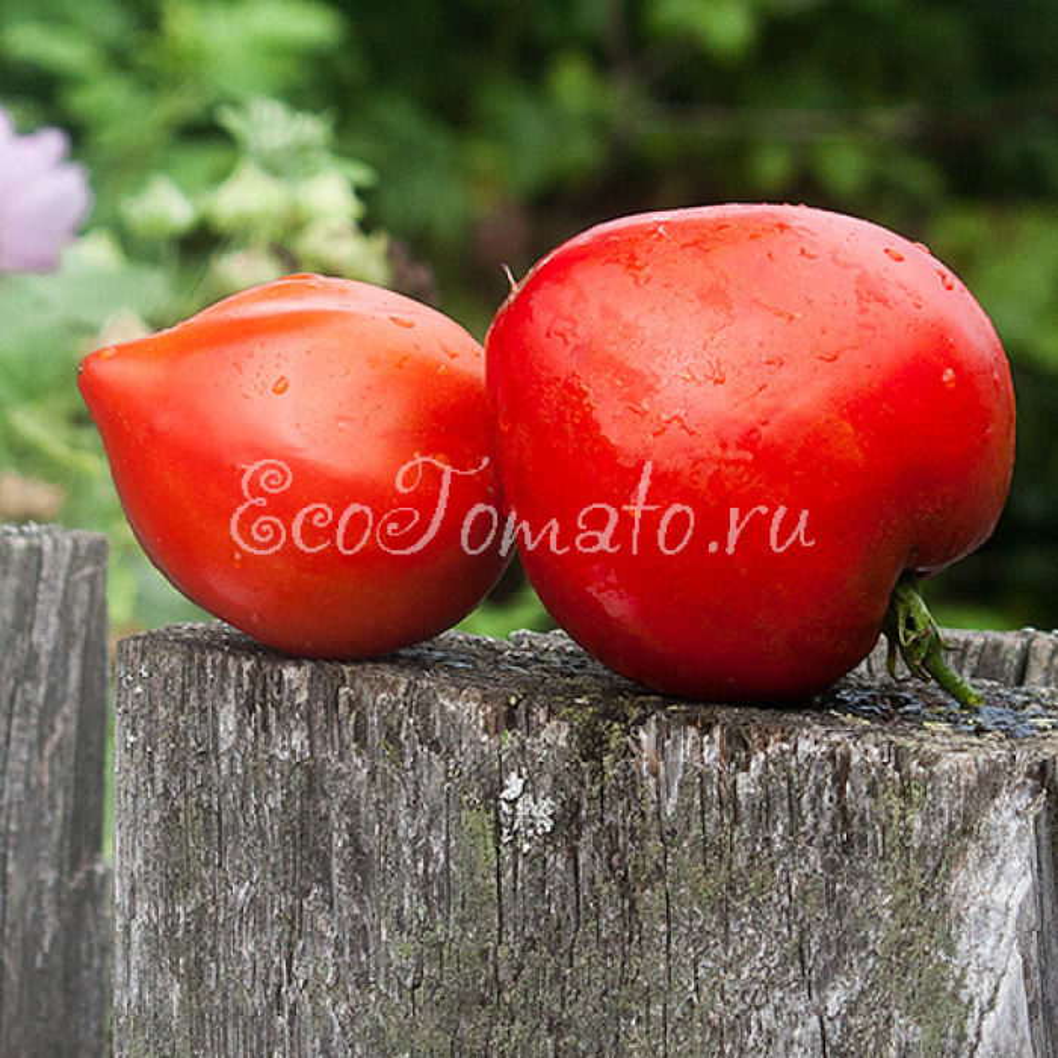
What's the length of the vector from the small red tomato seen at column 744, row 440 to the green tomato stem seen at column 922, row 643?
Around 2 inches.
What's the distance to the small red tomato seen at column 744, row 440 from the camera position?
Around 13 inches.
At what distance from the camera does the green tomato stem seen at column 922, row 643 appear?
Around 14 inches.
